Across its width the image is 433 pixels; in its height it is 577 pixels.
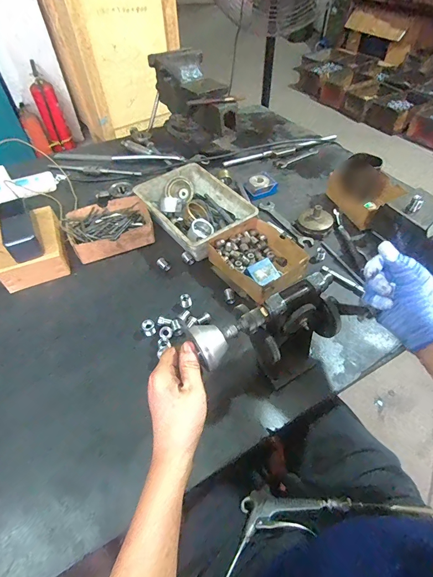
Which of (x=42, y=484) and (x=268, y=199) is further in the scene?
(x=268, y=199)

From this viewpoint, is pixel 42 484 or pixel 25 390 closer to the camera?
pixel 42 484

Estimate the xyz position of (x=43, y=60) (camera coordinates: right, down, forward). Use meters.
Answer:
(-1.001, -1.321, 1.843)

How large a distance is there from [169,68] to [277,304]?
89.5cm

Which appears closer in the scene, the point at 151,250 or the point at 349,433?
the point at 349,433

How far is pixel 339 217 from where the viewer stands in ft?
2.427

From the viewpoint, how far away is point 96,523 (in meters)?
0.389

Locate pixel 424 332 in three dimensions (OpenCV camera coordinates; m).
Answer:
(0.249, 0.053, 0.381)

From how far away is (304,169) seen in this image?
89.8 centimetres

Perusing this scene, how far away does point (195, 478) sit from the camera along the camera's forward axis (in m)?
0.411

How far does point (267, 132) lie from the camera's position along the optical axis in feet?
3.424

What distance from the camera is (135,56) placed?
1.825m

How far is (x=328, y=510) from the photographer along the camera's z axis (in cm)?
47.9

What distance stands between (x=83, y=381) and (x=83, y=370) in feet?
0.064

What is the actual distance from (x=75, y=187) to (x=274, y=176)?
0.531 metres

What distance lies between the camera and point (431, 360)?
0.393 meters

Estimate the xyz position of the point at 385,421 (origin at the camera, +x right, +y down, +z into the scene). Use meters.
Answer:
(0.549, 0.432, 1.038)

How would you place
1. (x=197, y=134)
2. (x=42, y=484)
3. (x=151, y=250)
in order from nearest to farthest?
1. (x=42, y=484)
2. (x=151, y=250)
3. (x=197, y=134)

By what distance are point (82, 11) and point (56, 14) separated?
0.180m

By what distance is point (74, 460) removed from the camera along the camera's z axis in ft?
1.430

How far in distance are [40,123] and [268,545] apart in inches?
94.31

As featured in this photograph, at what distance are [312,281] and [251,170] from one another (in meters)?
0.555

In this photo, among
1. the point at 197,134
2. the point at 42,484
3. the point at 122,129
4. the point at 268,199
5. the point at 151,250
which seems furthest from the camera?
the point at 122,129
